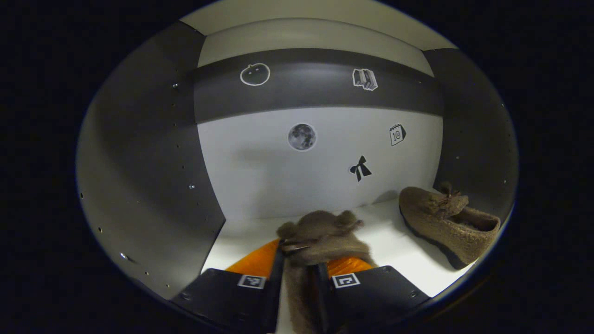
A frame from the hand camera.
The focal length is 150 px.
the depth at the shelf located at (394,250)? Answer in a sentence.

I'd say 5.6 inches.

Which is more close to camera, the spot at (288,122) or the spot at (360,173)? Answer in a sentence.

The spot at (288,122) is the nearer one.

Estimate the distance that separates the spot at (231,208) and the shelf located at (394,250). Tell me briefly.

approx 11.1 inches

Identify whichever of the spot at (231,208) and the spot at (220,144) lies farther from the camera. Answer in a sentence.

The spot at (231,208) lies farther out.

How far away does the spot at (352,178) sit from the point where this was shot? Answer in a sentence.

It's about 9.1 inches away.

Distance between the spot at (373,127) and the spot at (238,218) please
Tell me briefly.

~11.8 inches

